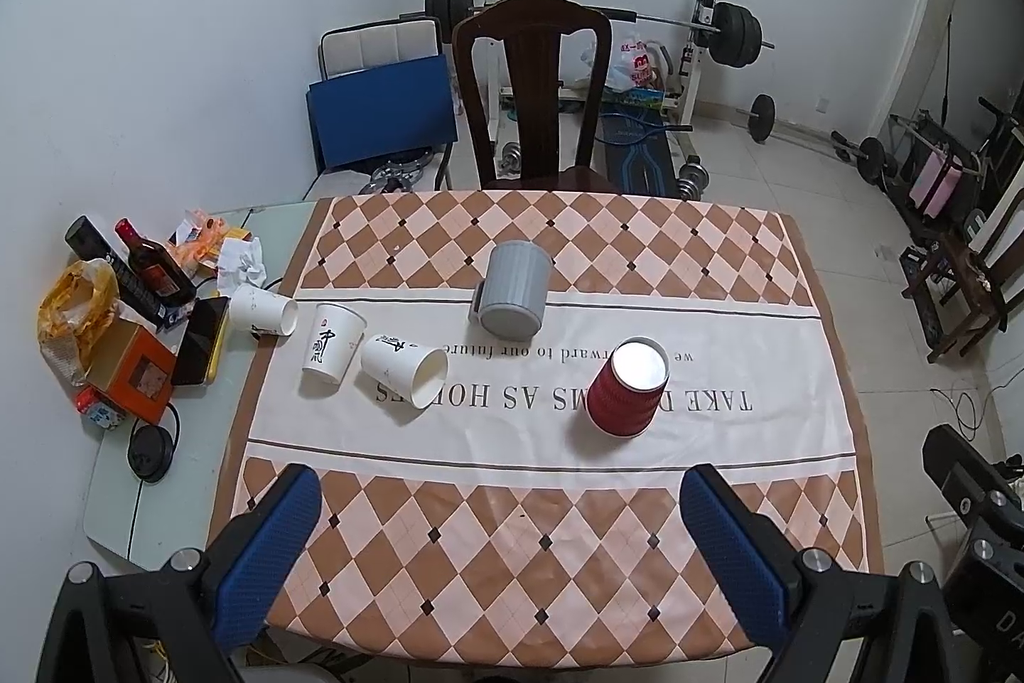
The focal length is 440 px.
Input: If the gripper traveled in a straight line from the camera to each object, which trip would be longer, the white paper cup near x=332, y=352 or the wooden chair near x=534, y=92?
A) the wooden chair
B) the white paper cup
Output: A)
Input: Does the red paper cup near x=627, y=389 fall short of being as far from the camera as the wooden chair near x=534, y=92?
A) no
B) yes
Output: B)
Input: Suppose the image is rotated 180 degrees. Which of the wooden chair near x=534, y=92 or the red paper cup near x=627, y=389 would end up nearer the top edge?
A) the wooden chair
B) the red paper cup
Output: B)
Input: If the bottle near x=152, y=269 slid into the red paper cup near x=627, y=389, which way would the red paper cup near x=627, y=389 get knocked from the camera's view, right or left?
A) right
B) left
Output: A)
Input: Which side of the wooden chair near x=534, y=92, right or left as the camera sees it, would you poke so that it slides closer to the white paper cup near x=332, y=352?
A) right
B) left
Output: A)
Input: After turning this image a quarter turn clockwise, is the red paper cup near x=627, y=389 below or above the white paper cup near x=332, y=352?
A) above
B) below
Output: B)
